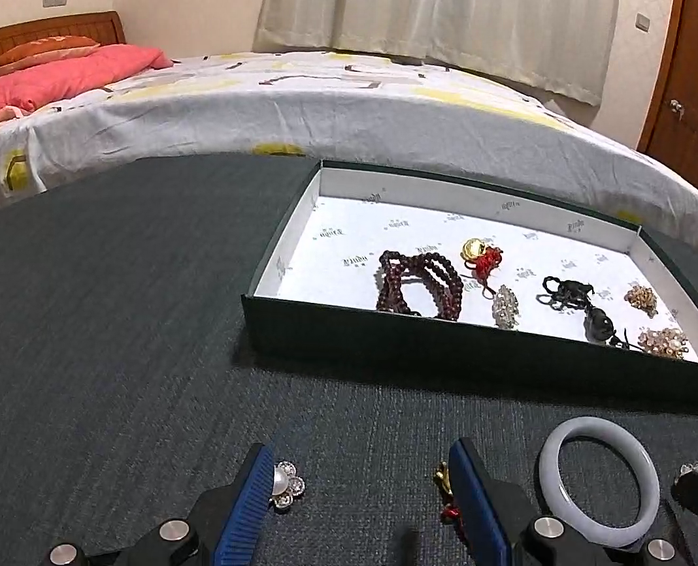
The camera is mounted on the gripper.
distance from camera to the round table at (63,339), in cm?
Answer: Around 19.6 cm.
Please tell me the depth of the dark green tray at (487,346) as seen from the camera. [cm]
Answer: That's 17.7 cm.
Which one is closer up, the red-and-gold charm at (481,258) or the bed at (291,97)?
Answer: That's the red-and-gold charm.
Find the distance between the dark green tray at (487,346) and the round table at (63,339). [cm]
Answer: 23.8 cm or so.
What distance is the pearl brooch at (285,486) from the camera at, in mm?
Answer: It's about 134 mm away.
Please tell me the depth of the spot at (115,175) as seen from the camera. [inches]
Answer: Close to 18.2 in.
